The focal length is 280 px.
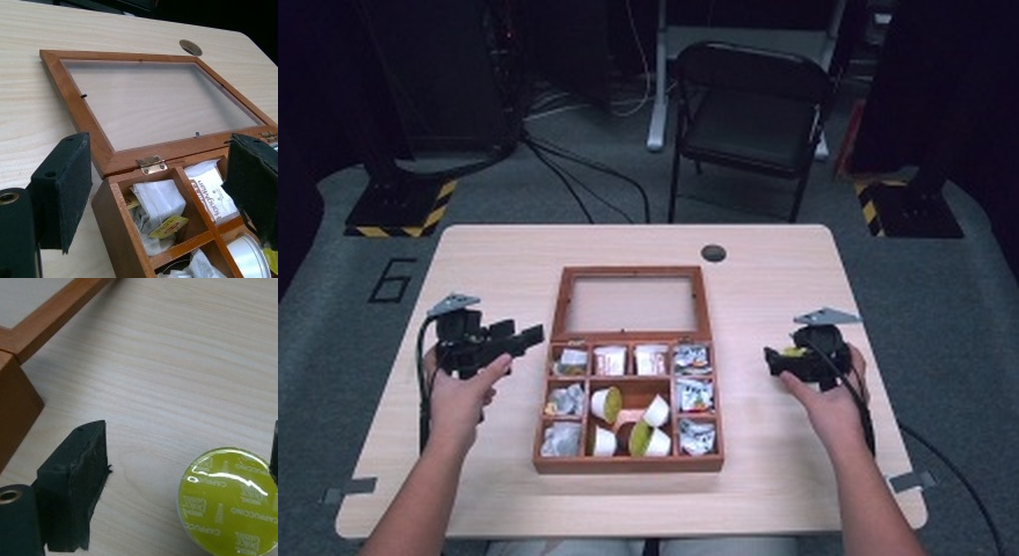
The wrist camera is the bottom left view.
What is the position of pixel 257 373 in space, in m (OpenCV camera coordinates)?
(0.090, -0.033, 0.205)

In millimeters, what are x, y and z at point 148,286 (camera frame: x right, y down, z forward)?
(9, -123, 264)

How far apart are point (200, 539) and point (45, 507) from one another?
0.075m

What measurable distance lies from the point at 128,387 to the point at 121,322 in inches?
2.73

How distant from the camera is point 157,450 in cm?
18.0

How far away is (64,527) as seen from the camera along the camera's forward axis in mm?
70

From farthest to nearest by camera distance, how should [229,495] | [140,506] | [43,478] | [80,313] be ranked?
[80,313]
[140,506]
[229,495]
[43,478]

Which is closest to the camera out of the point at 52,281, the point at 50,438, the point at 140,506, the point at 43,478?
the point at 43,478

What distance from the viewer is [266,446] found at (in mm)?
175

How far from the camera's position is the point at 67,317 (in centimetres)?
19.3

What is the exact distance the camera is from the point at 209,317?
0.239 metres

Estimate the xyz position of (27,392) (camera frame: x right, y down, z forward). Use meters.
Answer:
(-0.068, -0.015, 0.179)

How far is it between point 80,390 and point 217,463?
117 mm

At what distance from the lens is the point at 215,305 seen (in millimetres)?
246

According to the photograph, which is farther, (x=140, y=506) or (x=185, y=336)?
(x=185, y=336)

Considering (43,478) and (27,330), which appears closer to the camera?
(43,478)

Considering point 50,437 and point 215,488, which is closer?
point 215,488

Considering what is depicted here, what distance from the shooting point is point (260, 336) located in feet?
0.735

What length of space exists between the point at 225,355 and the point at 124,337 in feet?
0.274

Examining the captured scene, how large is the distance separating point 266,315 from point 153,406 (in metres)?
0.138

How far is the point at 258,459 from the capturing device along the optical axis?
0.134m

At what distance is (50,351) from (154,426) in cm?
10.6

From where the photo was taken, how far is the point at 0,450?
171mm
